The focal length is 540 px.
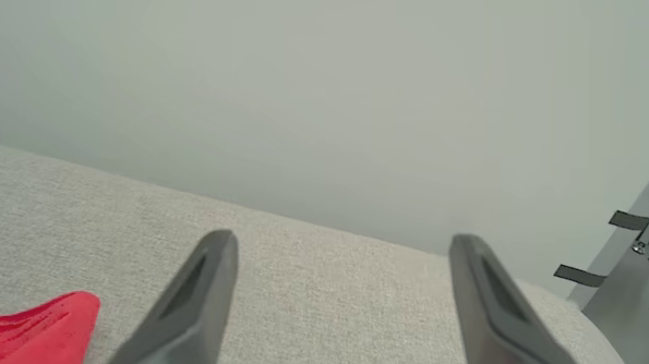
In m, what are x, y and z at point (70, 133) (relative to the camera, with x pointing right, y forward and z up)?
(-0.281, 0.594, 0.053)

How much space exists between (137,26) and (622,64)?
0.471 m

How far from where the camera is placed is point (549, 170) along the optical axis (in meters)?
0.573

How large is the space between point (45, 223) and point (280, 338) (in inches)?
6.35

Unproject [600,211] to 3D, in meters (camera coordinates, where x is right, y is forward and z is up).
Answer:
(0.307, 0.595, -0.034)

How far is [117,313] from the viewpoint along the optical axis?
0.927 feet

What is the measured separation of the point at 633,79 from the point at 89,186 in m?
0.499

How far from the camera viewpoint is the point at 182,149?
592 mm

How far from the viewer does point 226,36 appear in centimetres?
52.9

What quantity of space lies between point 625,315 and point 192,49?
1.103m

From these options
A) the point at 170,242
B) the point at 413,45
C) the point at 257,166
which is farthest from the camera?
the point at 257,166

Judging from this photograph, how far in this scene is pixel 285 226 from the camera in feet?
1.392

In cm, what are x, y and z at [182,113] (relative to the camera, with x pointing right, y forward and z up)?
(-15.0, 57.1, 7.2)

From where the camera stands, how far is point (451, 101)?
0.543 metres

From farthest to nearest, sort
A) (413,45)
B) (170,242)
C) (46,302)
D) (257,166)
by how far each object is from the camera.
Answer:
(257,166), (413,45), (170,242), (46,302)

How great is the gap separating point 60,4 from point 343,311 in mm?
418

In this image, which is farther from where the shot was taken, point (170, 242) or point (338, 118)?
point (338, 118)

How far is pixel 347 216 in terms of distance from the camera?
2.012 feet

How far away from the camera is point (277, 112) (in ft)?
1.845

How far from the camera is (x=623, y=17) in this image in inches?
19.47

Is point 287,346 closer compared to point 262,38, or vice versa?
point 287,346

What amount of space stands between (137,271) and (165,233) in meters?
0.047
